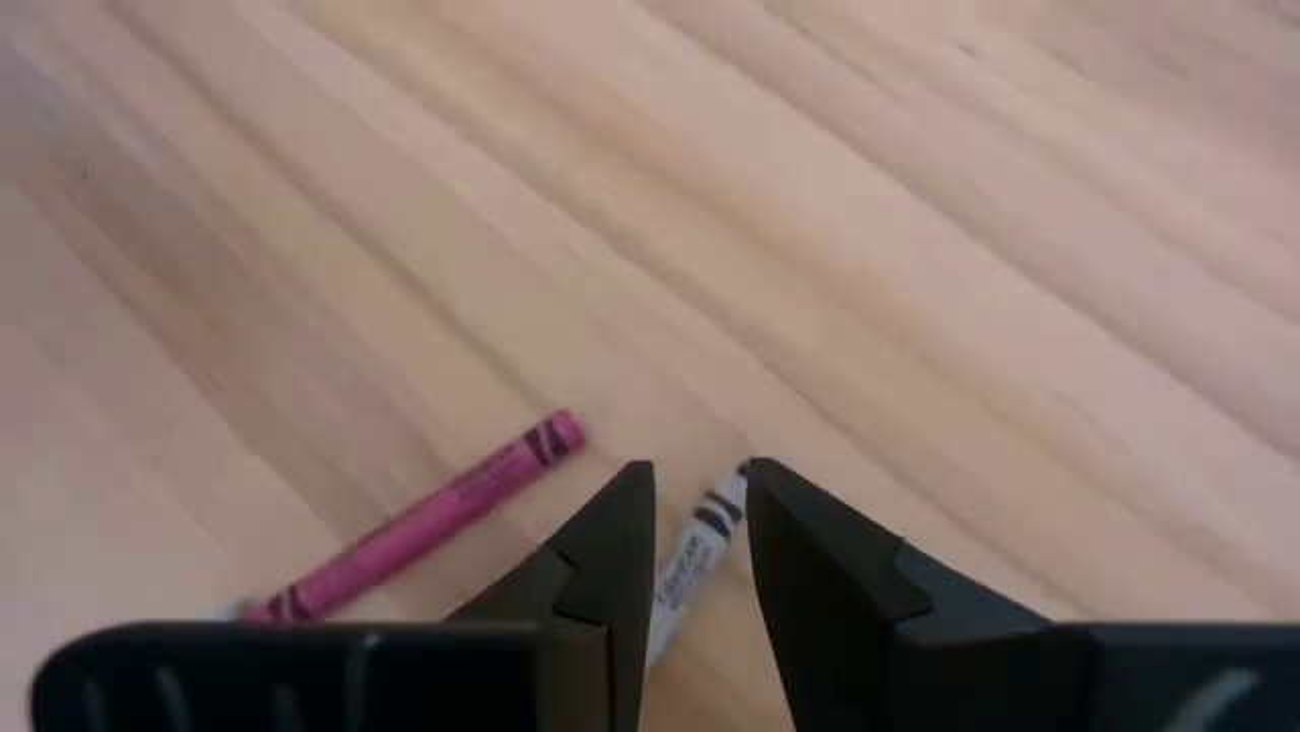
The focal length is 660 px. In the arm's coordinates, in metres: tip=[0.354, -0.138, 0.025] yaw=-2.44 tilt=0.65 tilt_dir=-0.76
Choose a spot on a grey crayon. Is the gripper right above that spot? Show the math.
Grey crayon: at (687, 566)
Where the gripper would land: (708, 499)
Error right in the picture ≈ -0.005 m
Error up in the picture ≈ -0.013 m
Picture right, in the arm's axes = (cos(yaw), sin(yaw)) = (cos(-2.44), sin(-2.44)) = (-0.764, -0.645)
Picture up, in the arm's axes = (-sin(yaw), cos(yaw)) = (0.645, -0.764)
Move = error right * picture right + error up * picture up = -0.005 * (-0.764, -0.645) + (-0.013) * (0.645, -0.764) = (-0.005, 0.013) m
Goal = tip + move = (0.354, -0.138) + (-0.005, 0.013) = (0.349, -0.125) m
Length of the move = sqrt((-0.005)^2 + 0.013^2) = 0.014 m
Lined up (within 0.02 m)? 0.014 < 0.02, so yes
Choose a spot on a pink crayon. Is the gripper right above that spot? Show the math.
Pink crayon: at (417, 523)
Where the gripper would land: (708, 499)
Error right in the picture ≈ -0.059 m
Error up in the picture ≈ -0.005 m
Picture right, in the arm's axes = (cos(yaw), sin(yaw)) = (cos(-2.44), sin(-2.44)) = (-0.764, -0.645)
Picture up, in the arm's axes = (-sin(yaw), cos(yaw)) = (0.645, -0.764)
Move = error right * picture right + error up * picture up = -0.059 * (-0.764, -0.645) + (-0.005) * (0.645, -0.764) = (0.042, 0.042) m
Goal = tip + move = (0.354, -0.138) + (0.042, 0.042) = (0.396, -0.096) m
Length of the move = sqrt(0.042^2 + 0.042^2) = 0.059 m
Lined up (within 0.02 m)? 0.059 >= 0.02, so no
